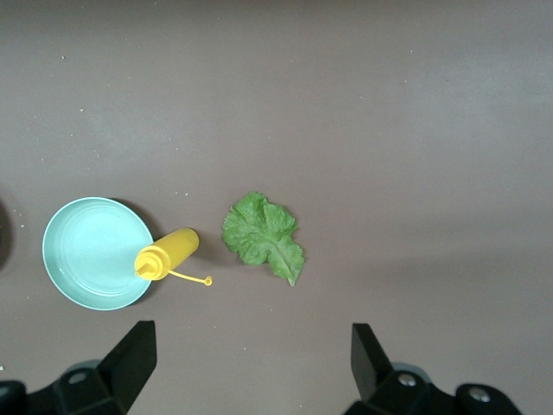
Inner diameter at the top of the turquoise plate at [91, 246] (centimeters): 18
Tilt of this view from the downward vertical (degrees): 8
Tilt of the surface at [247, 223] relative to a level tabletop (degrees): 11
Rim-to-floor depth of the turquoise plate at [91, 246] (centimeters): 2
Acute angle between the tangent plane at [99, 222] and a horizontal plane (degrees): 2
